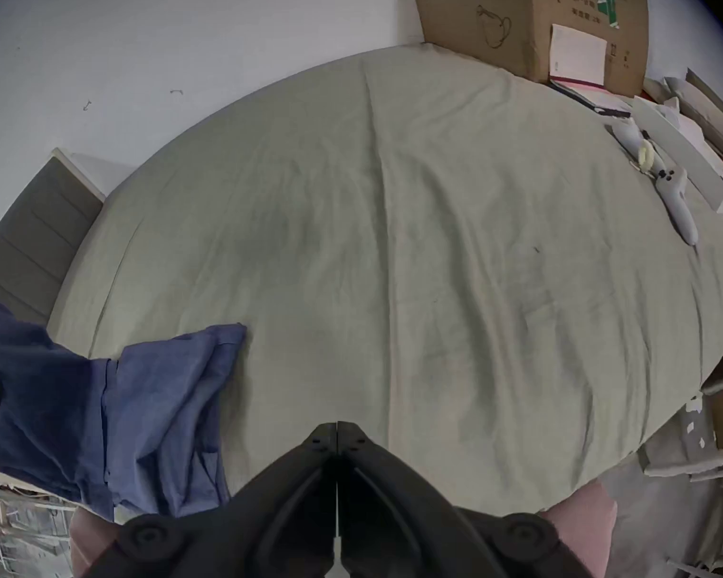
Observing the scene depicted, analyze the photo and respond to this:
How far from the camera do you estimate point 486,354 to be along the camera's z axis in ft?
0.554

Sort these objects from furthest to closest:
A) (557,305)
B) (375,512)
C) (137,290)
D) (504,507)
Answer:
(137,290), (557,305), (504,507), (375,512)

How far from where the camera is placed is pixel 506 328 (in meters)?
0.175

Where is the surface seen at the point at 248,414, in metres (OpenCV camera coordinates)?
(-0.086, 0.096, 0.180)

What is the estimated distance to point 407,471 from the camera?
0.223 feet

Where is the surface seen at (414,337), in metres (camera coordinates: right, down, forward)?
(0.038, 0.033, 0.186)

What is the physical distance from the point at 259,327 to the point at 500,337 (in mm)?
192

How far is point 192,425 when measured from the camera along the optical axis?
164mm

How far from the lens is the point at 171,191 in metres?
0.453

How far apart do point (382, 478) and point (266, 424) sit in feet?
0.460

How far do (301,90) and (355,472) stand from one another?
778mm

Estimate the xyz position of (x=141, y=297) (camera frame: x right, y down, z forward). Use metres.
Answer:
(-0.306, 0.005, 0.293)

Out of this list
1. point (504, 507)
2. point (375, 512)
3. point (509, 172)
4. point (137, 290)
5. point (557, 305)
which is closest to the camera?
point (375, 512)

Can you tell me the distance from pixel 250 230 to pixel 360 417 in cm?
23.8

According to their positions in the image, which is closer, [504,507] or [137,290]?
[504,507]

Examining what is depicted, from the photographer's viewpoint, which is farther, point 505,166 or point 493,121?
point 493,121

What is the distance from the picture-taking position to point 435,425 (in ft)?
0.502

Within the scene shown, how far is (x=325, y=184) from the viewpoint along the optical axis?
0.991 feet

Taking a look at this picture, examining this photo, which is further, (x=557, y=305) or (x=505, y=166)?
(x=505, y=166)

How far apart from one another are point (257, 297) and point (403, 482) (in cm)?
21.2

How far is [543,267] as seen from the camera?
0.191 m

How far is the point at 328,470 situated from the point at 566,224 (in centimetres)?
27.6

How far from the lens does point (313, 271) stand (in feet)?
0.777
